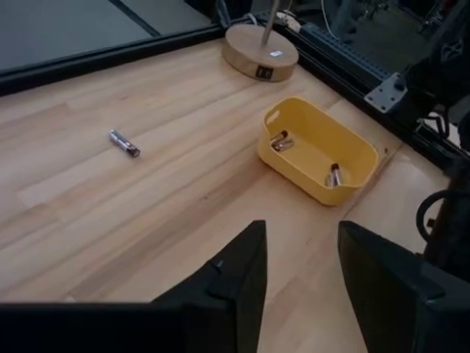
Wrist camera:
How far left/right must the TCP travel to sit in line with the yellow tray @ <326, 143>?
2.7 in to the right
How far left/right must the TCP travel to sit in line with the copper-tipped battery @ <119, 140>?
7.6 in to the left
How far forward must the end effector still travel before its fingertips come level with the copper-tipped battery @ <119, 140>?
10.6 in
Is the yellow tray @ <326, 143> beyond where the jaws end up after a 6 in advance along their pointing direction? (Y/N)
Y
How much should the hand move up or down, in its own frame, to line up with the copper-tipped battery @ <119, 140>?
1.2 in down
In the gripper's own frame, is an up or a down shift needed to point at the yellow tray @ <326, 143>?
down
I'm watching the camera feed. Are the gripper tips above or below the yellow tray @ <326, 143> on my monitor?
below
